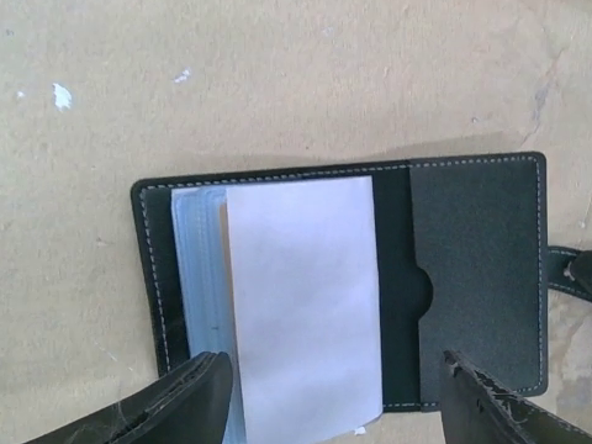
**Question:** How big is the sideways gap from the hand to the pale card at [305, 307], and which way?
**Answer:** Something like 11 mm to the left.

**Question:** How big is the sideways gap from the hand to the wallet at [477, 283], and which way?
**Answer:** Something like 55 mm to the right.

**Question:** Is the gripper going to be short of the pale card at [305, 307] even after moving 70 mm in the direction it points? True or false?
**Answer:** false

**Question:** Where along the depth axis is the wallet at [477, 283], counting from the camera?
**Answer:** Roughly 214 mm from the viewpoint.

